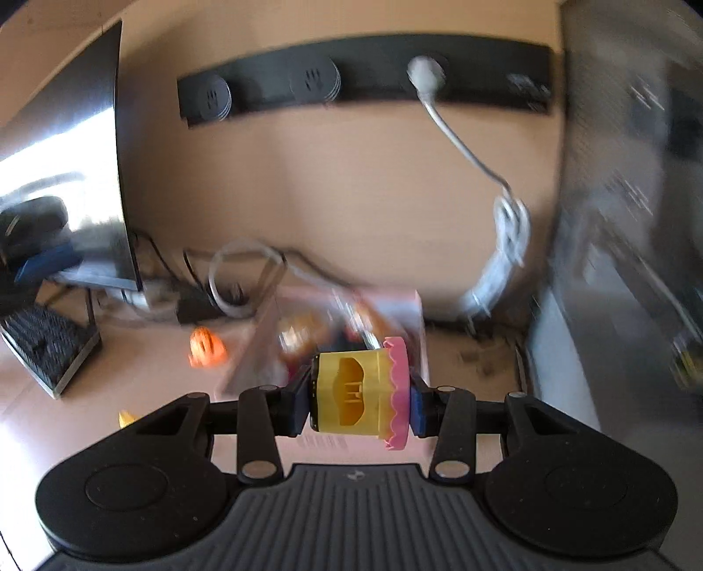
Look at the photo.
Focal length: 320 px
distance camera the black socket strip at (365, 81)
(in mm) About 311 mm.
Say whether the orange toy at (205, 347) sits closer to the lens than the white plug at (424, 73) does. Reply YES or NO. NO.
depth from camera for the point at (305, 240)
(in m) About 0.462 m.
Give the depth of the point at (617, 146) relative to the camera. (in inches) About 6.0 in.
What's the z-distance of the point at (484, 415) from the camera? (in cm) About 8.3 cm.
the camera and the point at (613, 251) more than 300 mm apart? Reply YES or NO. NO.
